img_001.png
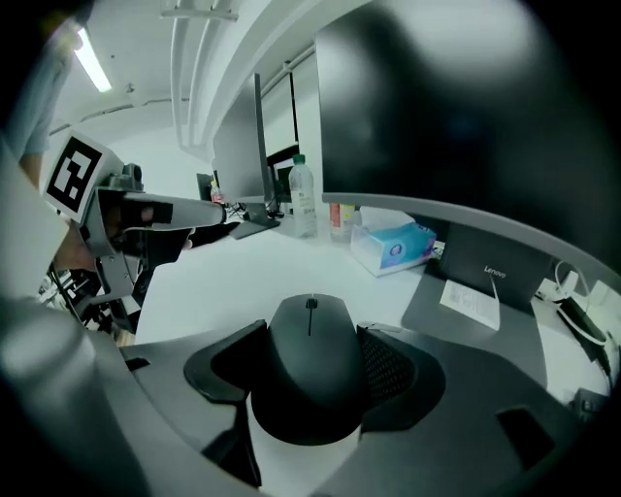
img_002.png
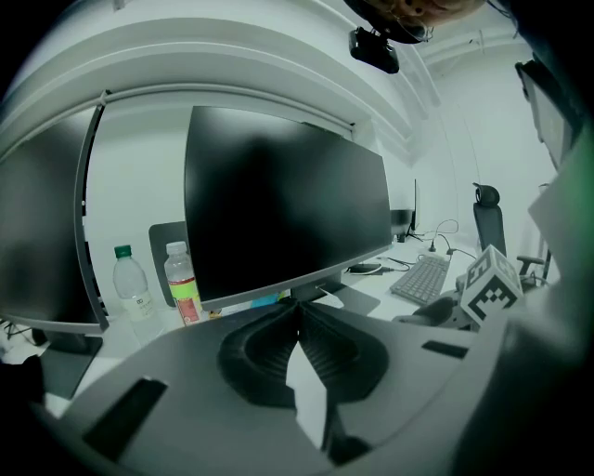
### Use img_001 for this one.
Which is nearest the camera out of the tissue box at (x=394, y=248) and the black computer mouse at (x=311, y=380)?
The black computer mouse sits closer.

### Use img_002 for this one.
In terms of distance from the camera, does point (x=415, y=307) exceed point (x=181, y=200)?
no

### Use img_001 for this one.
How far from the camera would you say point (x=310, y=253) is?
Looks like 31.9 cm.

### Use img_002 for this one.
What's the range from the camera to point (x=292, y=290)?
It's 32.0 cm away.

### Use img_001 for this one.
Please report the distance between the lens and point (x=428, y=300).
Looks like 15.5 cm.

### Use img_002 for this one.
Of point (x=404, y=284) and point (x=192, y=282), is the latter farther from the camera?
no

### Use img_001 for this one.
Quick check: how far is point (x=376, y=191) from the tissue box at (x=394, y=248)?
They're about 8.9 cm apart.

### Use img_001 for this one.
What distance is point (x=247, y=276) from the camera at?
The camera is 26.2 cm from point (x=247, y=276).

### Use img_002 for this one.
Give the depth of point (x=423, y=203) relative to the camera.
Looks like 141.3 cm.

